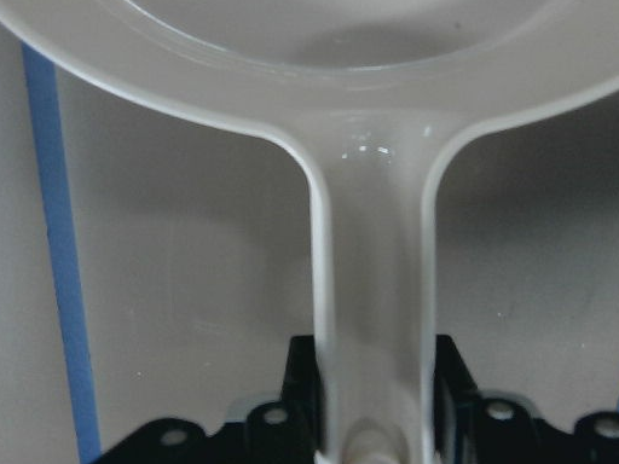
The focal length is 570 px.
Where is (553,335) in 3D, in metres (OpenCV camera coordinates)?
(0.102, 0.043, 0.233)

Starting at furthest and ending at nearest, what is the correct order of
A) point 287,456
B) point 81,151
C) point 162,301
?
point 162,301 > point 81,151 > point 287,456

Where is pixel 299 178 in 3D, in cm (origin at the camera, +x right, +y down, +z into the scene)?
(-0.4, -2.0, 21.0)

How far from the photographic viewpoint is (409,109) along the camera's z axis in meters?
0.142

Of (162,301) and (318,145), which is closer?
(318,145)

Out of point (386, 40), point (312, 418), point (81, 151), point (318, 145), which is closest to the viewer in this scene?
point (312, 418)

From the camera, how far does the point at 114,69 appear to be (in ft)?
0.460

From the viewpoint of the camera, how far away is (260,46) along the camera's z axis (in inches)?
7.02

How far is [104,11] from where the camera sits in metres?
0.164

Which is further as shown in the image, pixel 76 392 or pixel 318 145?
pixel 76 392

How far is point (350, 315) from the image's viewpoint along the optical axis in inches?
5.84

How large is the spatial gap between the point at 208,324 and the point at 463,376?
5.05 inches

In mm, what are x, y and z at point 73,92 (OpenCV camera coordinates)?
(-82, -48, 198)

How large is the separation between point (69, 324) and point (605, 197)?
0.216 metres

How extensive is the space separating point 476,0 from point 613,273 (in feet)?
0.406

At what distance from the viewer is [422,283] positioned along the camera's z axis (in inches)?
5.68

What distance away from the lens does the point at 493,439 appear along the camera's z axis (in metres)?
0.098

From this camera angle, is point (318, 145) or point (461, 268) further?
point (461, 268)

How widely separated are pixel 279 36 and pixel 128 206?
0.279ft

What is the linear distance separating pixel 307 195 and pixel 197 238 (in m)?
0.045

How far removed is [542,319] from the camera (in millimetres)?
231

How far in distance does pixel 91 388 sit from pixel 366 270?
0.497 feet

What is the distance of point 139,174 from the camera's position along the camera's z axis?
0.684 ft
